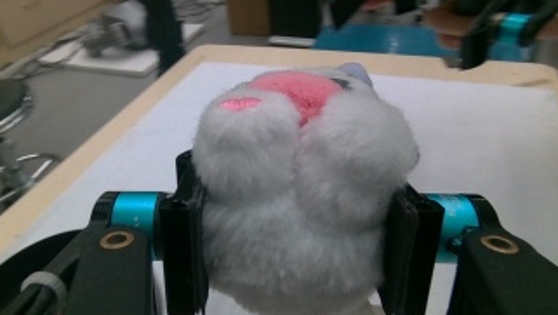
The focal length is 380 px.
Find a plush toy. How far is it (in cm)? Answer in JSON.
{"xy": [306, 150], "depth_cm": 7.4}
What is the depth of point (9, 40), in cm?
243.2
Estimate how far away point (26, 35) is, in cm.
253.1
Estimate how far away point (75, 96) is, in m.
2.002
